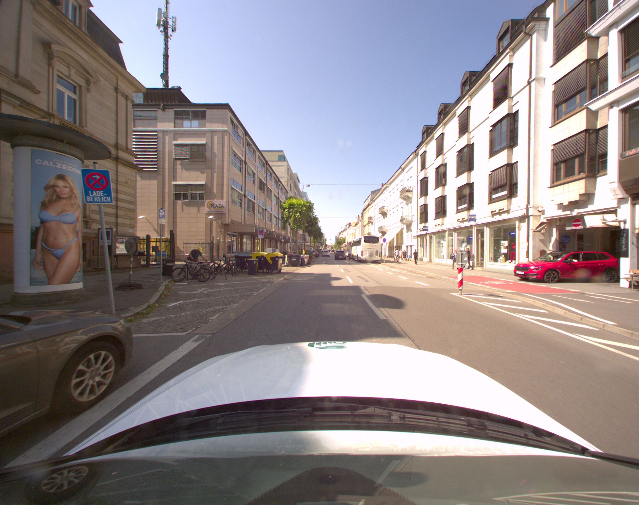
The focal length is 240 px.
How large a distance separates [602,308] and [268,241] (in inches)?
1763

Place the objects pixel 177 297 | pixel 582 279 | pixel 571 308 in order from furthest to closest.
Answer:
pixel 582 279 → pixel 177 297 → pixel 571 308

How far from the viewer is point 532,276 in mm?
11958

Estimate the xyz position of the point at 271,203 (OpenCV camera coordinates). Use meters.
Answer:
(-10.34, -9.14, 46.67)

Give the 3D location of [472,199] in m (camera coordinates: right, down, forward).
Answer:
(12.60, -4.28, 20.23)

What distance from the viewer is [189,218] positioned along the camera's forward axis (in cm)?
2624

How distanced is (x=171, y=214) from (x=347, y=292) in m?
25.5

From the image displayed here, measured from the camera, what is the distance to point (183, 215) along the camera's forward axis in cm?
2625

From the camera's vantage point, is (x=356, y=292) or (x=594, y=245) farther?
(x=594, y=245)

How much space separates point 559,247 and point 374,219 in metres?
47.7

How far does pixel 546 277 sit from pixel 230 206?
27.3 metres

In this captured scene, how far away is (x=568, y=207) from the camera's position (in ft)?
41.2

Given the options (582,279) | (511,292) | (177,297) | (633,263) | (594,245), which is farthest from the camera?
(594,245)

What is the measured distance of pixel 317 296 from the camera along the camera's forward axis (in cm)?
790

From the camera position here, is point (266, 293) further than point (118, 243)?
No

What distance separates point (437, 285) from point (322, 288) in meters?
5.09

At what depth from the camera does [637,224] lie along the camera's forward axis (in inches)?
381

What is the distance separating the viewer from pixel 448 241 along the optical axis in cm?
2389

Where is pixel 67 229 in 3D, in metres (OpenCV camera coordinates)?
(-6.79, -0.57, 6.34)

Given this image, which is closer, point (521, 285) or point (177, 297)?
point (177, 297)

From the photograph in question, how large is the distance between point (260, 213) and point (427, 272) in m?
30.2

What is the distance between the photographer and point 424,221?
29.0 meters

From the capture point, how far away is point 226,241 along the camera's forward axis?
89.0 feet
